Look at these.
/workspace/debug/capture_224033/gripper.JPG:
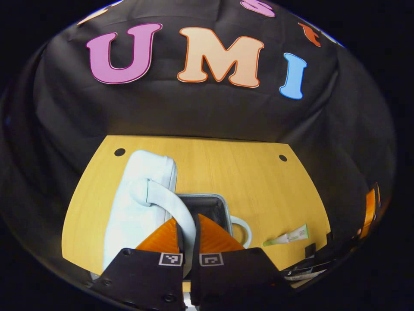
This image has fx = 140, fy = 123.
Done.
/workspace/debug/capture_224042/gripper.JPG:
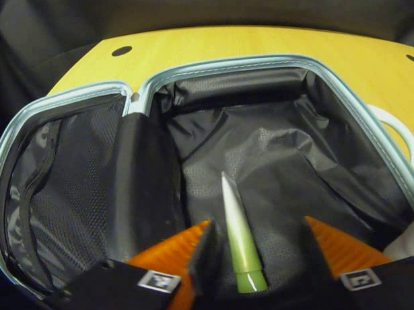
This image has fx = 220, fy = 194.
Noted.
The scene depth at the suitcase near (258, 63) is 239 millimetres.
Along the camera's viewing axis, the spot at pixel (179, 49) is 427 millimetres out.
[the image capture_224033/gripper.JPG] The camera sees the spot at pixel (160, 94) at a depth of 472 millimetres.
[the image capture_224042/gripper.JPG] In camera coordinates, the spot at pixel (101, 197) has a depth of 180 millimetres.
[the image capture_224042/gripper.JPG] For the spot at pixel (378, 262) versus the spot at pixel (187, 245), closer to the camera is the spot at pixel (378, 262).
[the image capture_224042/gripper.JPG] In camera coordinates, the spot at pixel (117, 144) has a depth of 181 millimetres.
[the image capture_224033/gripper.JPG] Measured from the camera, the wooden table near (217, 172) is 546 millimetres away.
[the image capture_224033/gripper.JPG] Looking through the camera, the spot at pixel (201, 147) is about 641 millimetres away.
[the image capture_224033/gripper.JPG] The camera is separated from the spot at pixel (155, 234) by 91 millimetres.
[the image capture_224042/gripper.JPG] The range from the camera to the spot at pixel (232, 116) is 264 millimetres.
